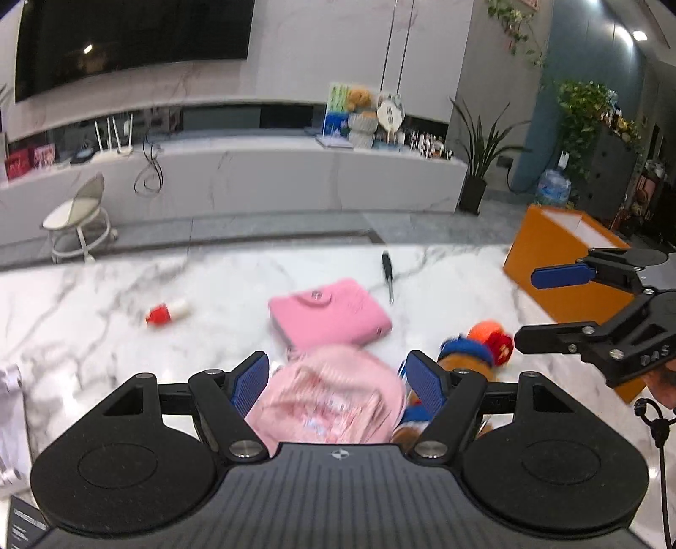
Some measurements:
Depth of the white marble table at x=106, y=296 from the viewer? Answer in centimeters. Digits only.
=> 29.2
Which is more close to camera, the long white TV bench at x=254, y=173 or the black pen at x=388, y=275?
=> black pen
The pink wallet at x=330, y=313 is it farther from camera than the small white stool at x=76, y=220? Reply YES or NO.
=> NO.
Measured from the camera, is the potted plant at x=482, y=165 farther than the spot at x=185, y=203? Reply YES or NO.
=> YES.
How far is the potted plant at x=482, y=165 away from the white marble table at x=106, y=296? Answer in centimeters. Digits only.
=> 192.6
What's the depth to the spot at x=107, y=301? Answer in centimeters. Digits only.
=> 28.6
